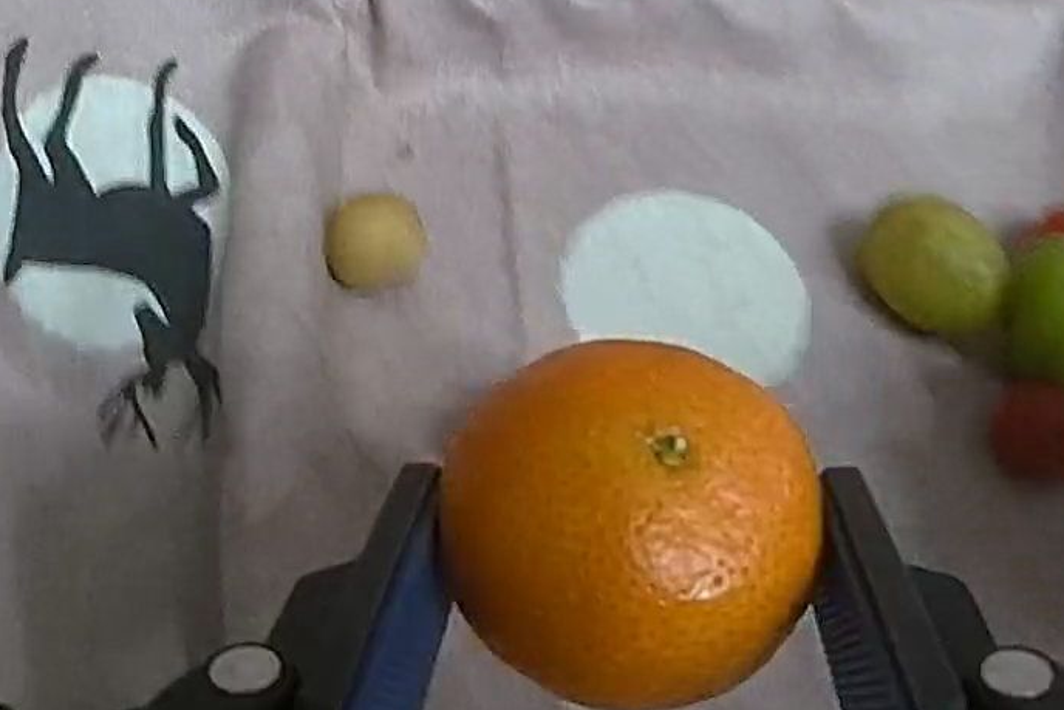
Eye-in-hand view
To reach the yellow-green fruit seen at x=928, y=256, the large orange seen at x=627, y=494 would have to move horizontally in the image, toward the right.
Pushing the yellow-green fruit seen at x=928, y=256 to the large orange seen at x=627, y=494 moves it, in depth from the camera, closer
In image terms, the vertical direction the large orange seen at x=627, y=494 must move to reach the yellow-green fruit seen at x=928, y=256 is up.
